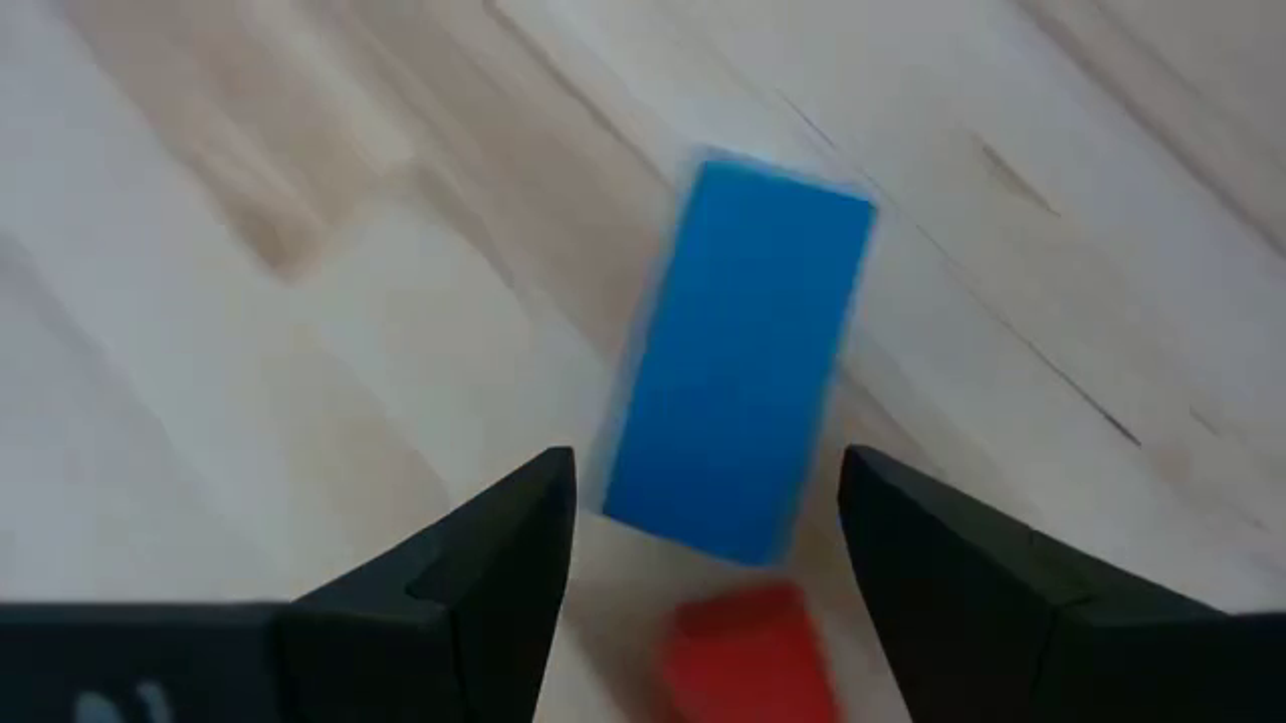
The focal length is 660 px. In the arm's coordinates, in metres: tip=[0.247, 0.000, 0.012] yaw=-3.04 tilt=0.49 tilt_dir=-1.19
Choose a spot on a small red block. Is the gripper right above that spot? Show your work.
Small red block: pixel (748, 643)
Going straight down, the gripper lands at: (720, 479)
Error right in the image ≈ 0.004 m
Error up in the image ≈ -0.027 m
Image right, in the arm's axes = (cos(yaw), sin(yaw)) = (cos(-3.04), sin(-3.04)) = (-0.995, -0.101)
Image up, in the arm's axes = (-sin(yaw), cos(yaw)) = (0.101, -0.995)
Move = error right × image right + error up × image up = 0.004 × (-0.995, -0.101) + (-0.027) × (0.101, -0.995) = (-0.007, 0.026) m
Target = tip + move = (0.247, 0.000) + (-0.007, 0.026) = (0.240, 0.026) m
Length of the move = √((-0.007)² + 0.026²) = 0.027 m
Lined up (within 0.02 m)? 0.027 ≥ 0.02, so no
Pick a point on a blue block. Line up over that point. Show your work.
Blue block: pixel (742, 386)
Going straight down, the gripper lands at: (720, 479)
Error right in the image ≈ 0.004 m
Error up in the image ≈ 0.015 m
Image right, in the arm's axes = (cos(yaw), sin(yaw)) = (cos(-3.04), sin(-3.04)) = (-0.995, -0.101)
Image up, in the arm's axes = (-sin(yaw), cos(yaw)) = (0.101, -0.995)
Move = error right × image right + error up × image up = 0.004 × (-0.995, -0.101) + 0.015 × (0.101, -0.995) = (-0.002, -0.015) m
Target = tip + move = (0.247, 0.000) + (-0.002, -0.015) = (0.245, -0.015) m
Length of the move = √((-0.002)² + (-0.015)²) = 0.015 m
Lined up before the move (within 0.02 m)? 0.015 < 0.02, so yes
